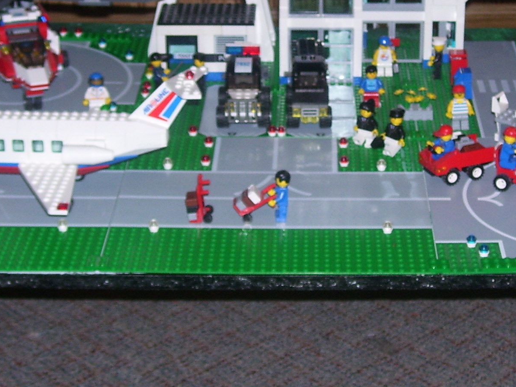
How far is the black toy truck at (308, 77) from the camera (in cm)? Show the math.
Endpoints: (307, 37), (309, 123)
True size: about 8.0 cm
Apparent size = sqrt((309 - 307)^2 + (123 - 37)^2) = 86 px
Focal length: about 1470 px
Depth = focal length * true size / apparent size = 1470 * 8.0 / 86 = 136.7 cm
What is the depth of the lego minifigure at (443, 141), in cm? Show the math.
Endpoints: (441, 125), (450, 152)
True size: about 2.4 cm
Apparent size = sqrt((450 - 441)^2 + (152 - 125)^2) = 28 px
Depth = focal length * true size / apparent size = 1470 * 2.4 / 28 = 126.0 cm
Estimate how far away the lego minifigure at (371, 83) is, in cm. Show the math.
Endpoints: (370, 64), (376, 107)
True size: about 4.1 cm
Apparent size = sqrt((376 - 370)^2 + (107 - 64)^2) = 43 px
Depth = focal length * true size / apparent size = 1470 * 4.1 / 43 = 140.2 cm
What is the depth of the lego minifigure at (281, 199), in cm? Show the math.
Endpoints: (282, 170), (281, 223)
True size: about 4.2 cm
Apparent size = sqrt((282 - 281)^2 + (223 - 170)^2) = 53 px
Depth = focal length * true size / apparent size = 1470 * 4.2 / 53 = 116.5 cm
